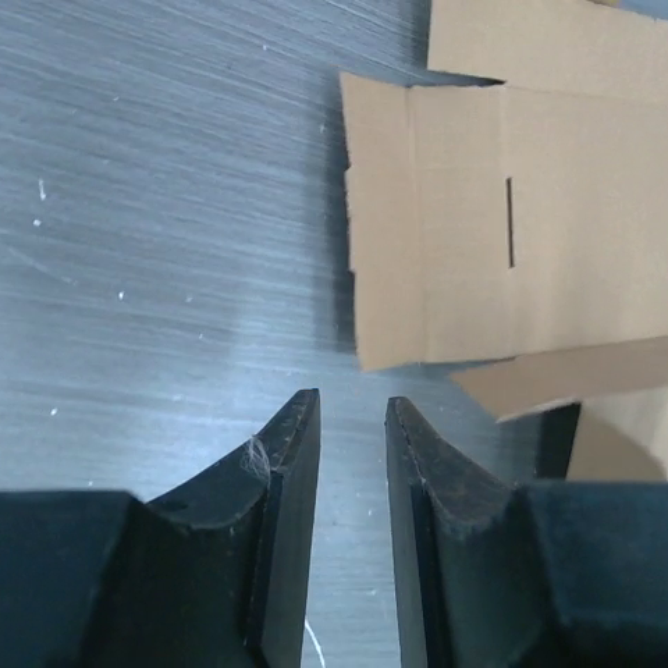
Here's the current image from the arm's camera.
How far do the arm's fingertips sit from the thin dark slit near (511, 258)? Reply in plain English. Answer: Estimated at 256 mm.
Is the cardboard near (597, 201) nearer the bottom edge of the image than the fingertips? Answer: No.
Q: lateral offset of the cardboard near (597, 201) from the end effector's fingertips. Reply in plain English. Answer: Approximately 178 mm to the right.
